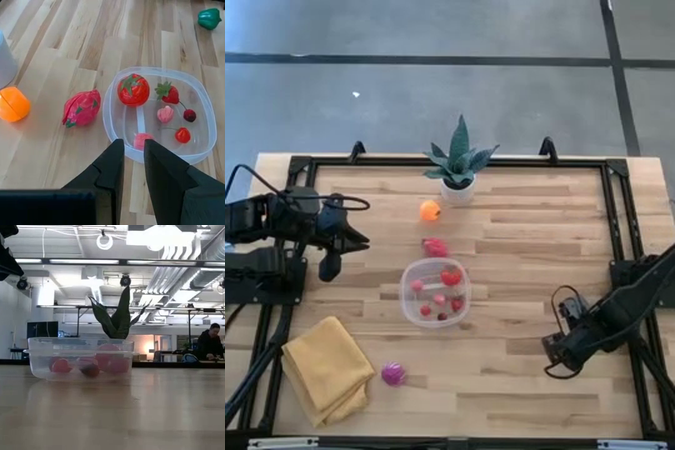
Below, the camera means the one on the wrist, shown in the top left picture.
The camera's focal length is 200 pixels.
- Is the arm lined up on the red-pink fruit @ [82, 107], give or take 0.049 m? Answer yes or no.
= no
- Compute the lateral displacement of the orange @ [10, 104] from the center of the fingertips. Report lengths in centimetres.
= left by 17.2
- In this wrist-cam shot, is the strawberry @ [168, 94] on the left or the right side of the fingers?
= right
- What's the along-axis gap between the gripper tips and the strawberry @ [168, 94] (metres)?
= 0.259
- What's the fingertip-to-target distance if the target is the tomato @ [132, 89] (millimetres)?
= 228
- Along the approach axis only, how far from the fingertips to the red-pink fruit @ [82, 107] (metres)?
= 0.200
